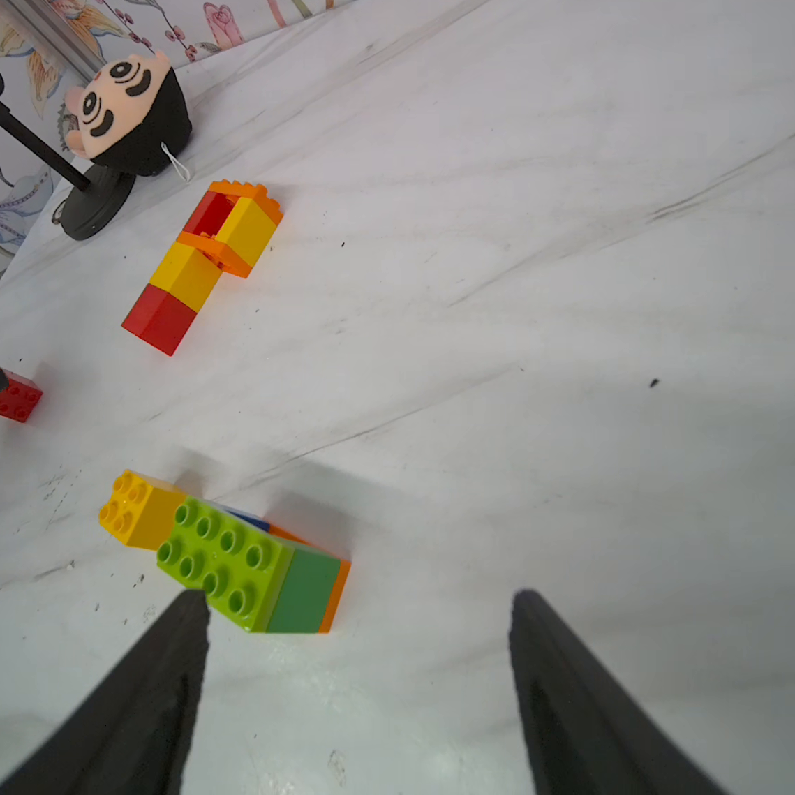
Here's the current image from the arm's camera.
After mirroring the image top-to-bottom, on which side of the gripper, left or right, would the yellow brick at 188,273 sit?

left

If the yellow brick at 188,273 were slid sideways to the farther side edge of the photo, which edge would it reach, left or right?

right

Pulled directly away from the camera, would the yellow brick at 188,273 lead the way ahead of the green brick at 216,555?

yes

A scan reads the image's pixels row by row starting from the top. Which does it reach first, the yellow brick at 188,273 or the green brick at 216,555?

the yellow brick

